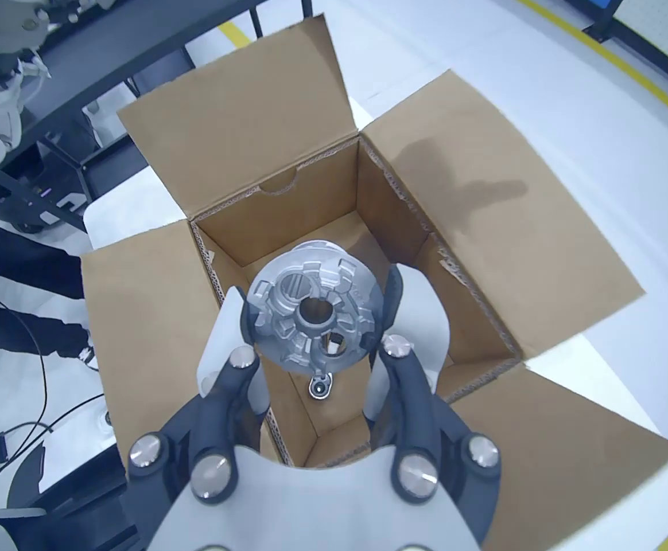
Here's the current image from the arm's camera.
**How far apart, point to point, are the grey cast-metal hub @ (313, 316) and the spot at (446, 101)?**
31.4 cm.

**I want to know how far the spot at (516, 204) is from the camera.**
25.9 cm.

**dist the spot at (166, 483) to the spot at (80, 308)?**
141.0 cm.

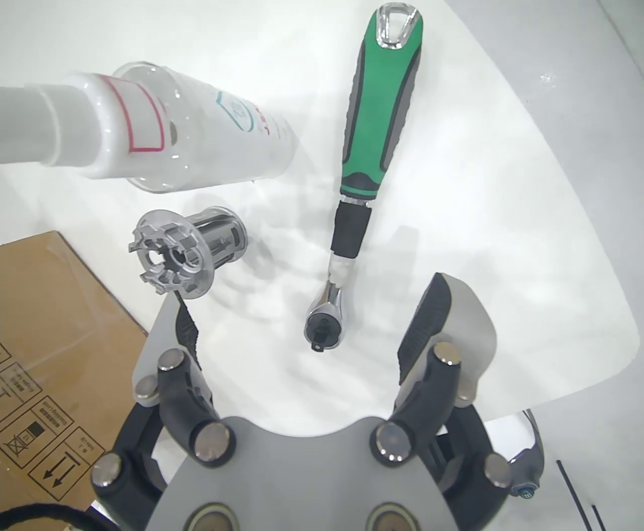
**How far apart, point to point, are the green-handled ratchet @ (374, 116) and the spot at (562, 345)?**
19.5 cm.

**I want to know how far the green-handled ratchet @ (374, 116) is from the camera.**
11.0 cm.

**dist the spot at (406, 253) to the white bottle @ (165, 135)?**
14.4 cm.

